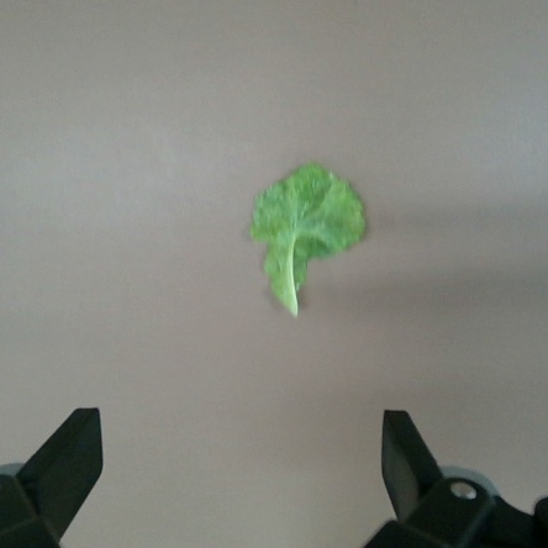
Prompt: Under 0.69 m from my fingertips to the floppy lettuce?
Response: Yep.

